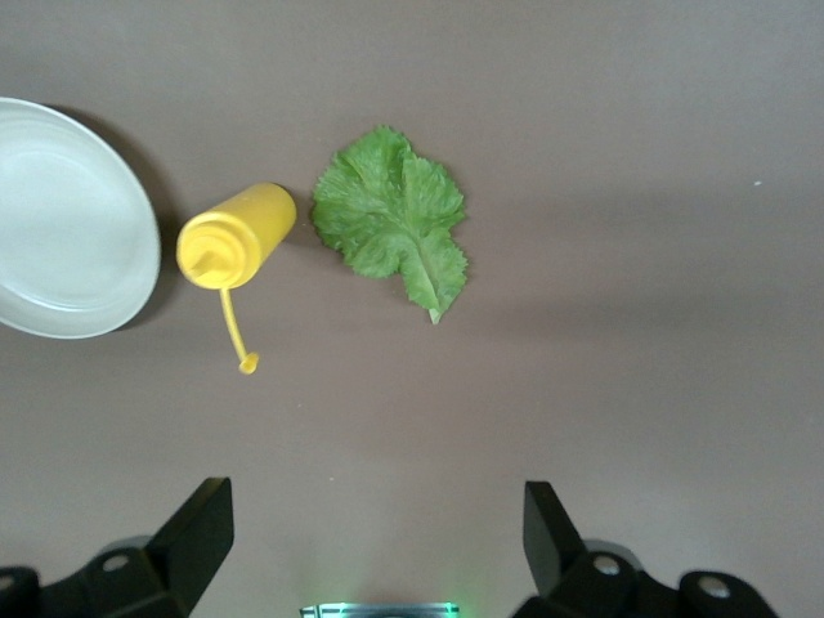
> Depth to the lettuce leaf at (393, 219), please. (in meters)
0.411 meters
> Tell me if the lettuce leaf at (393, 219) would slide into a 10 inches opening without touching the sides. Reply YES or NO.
YES
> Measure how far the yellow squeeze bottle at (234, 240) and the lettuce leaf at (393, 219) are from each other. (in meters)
0.157 meters
